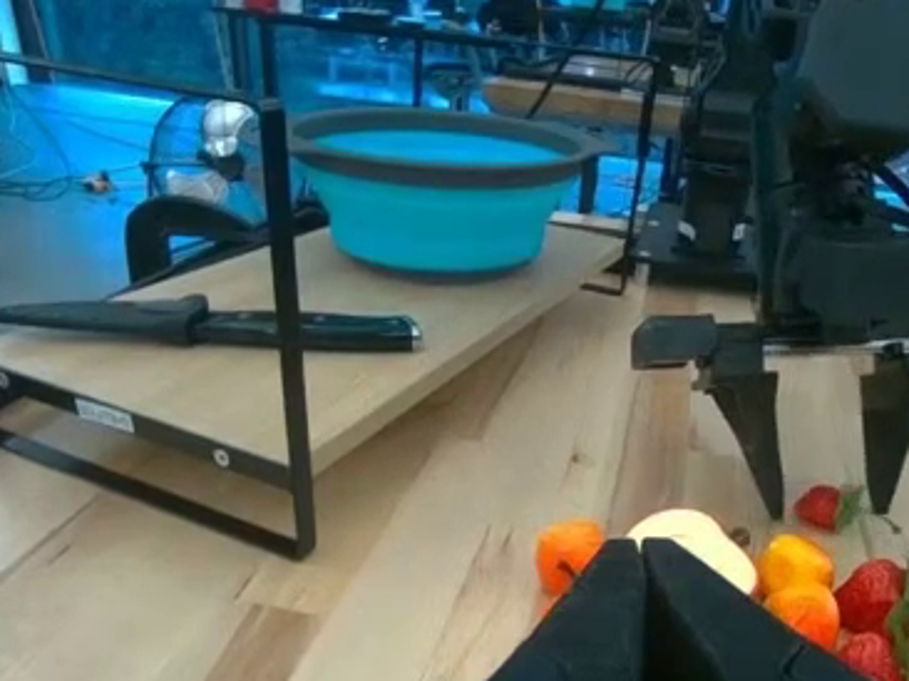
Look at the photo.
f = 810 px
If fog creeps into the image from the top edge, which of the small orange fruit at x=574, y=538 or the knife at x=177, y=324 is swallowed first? the knife
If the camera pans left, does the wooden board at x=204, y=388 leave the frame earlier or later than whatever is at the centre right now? later
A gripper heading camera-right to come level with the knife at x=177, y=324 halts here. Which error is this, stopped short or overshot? overshot
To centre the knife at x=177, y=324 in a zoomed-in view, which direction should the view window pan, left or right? left
